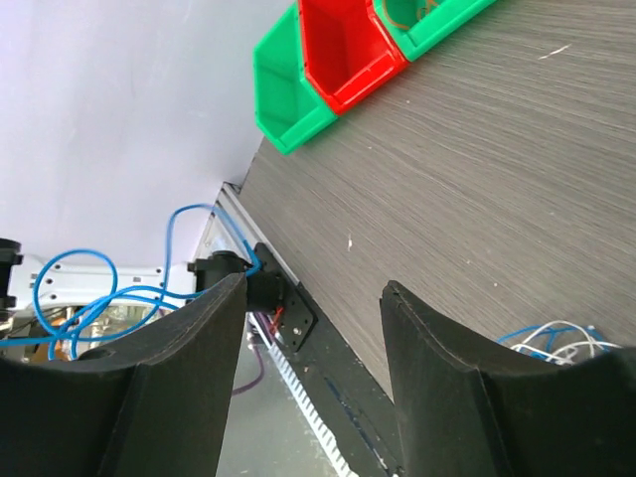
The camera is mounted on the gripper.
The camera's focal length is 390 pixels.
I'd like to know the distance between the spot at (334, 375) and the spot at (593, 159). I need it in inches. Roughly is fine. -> 14
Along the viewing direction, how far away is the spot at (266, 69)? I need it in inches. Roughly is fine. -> 25
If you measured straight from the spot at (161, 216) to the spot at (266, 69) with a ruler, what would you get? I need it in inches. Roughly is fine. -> 14
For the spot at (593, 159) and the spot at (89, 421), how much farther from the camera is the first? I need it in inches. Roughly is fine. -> 10
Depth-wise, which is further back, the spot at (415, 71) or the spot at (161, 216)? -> spot at (161, 216)
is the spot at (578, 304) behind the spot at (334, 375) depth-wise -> No
